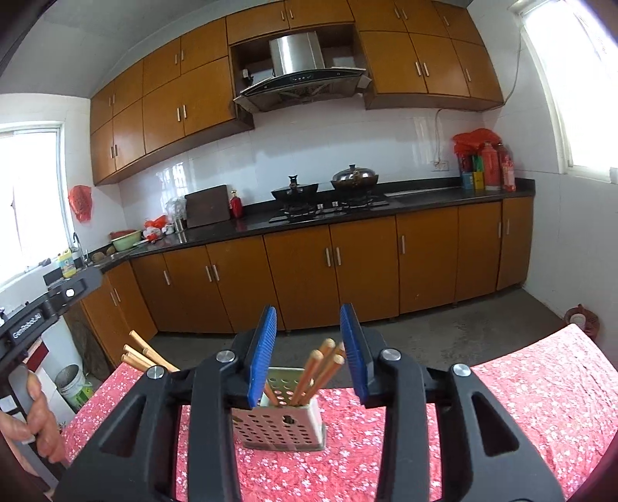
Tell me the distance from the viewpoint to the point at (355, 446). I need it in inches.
around 10.2 inches
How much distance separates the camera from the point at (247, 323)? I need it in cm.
around 153.0 centimeters
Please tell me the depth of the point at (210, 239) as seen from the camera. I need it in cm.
around 136.4 centimeters
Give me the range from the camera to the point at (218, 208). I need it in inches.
around 71.3 inches
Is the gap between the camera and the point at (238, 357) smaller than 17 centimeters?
yep
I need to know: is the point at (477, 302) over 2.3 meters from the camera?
nope
